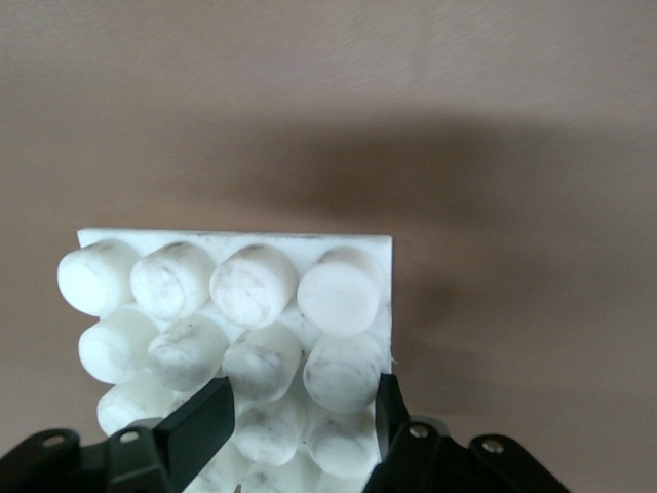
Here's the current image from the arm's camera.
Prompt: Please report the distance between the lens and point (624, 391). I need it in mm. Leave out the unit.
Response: 141

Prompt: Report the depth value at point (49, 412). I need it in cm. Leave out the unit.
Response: 21.1

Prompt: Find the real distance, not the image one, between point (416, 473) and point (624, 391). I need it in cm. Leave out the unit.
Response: 10.0

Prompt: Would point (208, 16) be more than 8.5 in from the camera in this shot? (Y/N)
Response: N

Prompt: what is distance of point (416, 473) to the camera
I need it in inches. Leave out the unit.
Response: 3.5

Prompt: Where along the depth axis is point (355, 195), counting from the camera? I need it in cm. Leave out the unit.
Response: 13.8

